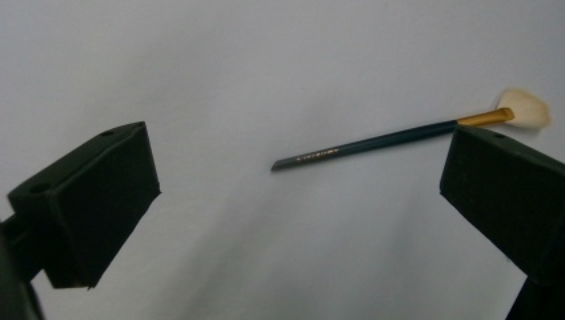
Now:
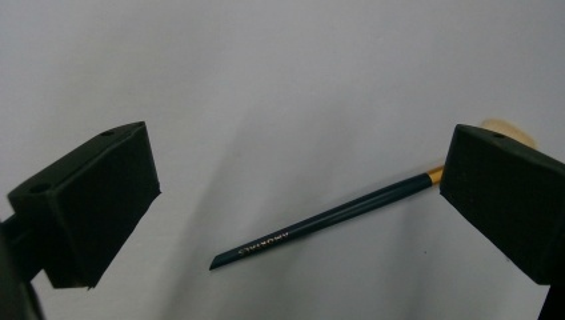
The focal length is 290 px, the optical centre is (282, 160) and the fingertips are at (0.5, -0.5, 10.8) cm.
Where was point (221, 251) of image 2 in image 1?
[282, 157]
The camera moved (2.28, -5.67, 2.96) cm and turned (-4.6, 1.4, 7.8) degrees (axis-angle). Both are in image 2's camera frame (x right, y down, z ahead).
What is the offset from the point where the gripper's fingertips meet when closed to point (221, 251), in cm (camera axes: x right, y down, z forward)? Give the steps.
Match in image 1: (282, 157)
Lens distortion: small
With the camera's turn undone = (282, 157) rotated by (4.6, -1.4, -7.8) degrees = (273, 134)
Disparity in y = 134 - 251 = -117 px
Pixels from centre = 134 - 160 = -26 px
Depth = (focal length * move down - pixels from centre * move ahead) / disparity = (290 * (-5.67) - (-26) * 2.96) / (-117) = (-1644.3 - (-76.96)) / (-117) = -1567.34 / (-117) = 13.4 cm
Right of the camera = (x - centre x) * depth / focal length = (221 - 282) * 13.4 / 290 = -2.8 cm
Down from the camera = (y - centre y) * depth / focal length = (251 - 160) * 13.4 / 290 = 4.2 cm
Offset = (right, down, depth) - fingertips = (-2.8, 4.2, 13.4) - (0.5, -0.5, 10.8) = (-3.3, 4.7, 2.6) cm
If I closed now, would that point be between the fingertips? no
